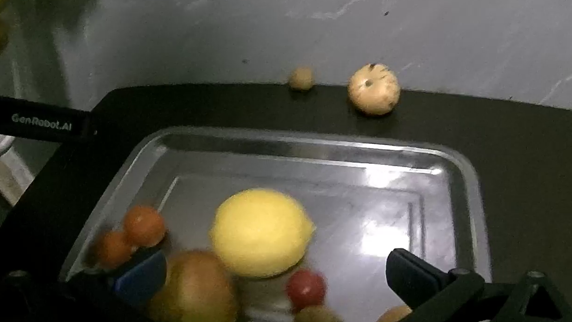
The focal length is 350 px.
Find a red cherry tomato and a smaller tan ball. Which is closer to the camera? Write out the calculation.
Red cherry tomato: at (306, 288), depth ≈ 20.2 cm
Smaller tan ball: at (302, 78), depth ≈ 35.6 cm
Depths: 20.2 < 35.6
Closer: red cherry tomato
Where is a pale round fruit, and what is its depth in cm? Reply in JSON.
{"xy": [374, 89], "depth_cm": 30.5}
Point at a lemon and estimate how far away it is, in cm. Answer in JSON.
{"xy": [262, 232], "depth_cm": 20.4}
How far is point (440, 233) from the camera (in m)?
0.254
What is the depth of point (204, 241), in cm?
28.9
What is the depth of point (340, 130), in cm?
32.7
